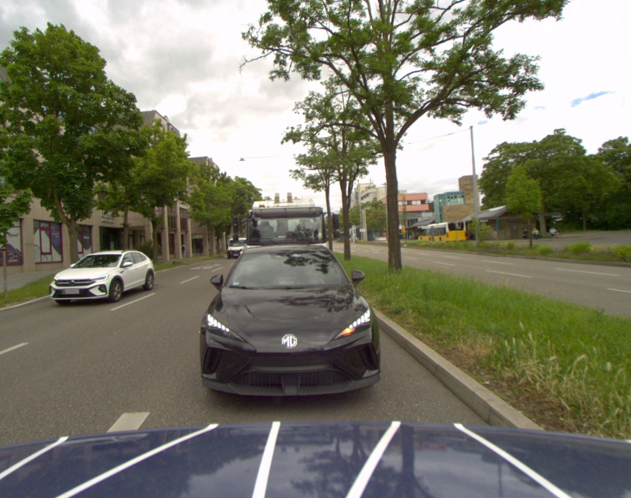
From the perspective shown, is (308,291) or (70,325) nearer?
(308,291)

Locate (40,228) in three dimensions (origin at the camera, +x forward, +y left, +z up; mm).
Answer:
(22440, 19135, 1388)

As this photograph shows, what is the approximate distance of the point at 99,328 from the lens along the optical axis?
23.0 ft

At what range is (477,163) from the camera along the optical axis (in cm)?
3299

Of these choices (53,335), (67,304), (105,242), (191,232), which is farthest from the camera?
(191,232)

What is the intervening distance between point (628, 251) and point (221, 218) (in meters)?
32.1

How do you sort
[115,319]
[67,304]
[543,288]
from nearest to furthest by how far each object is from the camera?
[115,319], [67,304], [543,288]

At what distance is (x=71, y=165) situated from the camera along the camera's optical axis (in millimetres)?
14955

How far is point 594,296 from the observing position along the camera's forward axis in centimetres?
992

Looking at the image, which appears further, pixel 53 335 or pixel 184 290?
pixel 184 290

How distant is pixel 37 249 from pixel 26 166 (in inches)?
448

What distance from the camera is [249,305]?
156 inches

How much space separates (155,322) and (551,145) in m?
47.3

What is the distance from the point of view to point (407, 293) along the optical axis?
28.6 feet

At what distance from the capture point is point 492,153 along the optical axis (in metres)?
48.4

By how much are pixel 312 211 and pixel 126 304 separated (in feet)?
20.2

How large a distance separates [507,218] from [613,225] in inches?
989

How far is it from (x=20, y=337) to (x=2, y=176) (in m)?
7.06

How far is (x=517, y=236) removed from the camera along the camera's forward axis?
52.1m

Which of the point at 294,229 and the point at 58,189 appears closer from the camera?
the point at 294,229

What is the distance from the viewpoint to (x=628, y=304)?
28.9 feet

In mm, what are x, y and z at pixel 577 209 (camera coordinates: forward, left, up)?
(65261, -43455, 6664)

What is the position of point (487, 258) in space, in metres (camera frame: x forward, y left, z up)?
(24.83, -11.09, -0.64)
